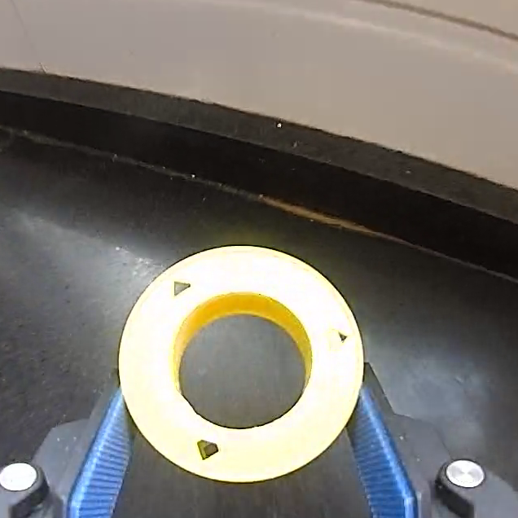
the yellow plastic spool physical width: 5.6 cm
the yellow plastic spool camera distance: 12.0 cm
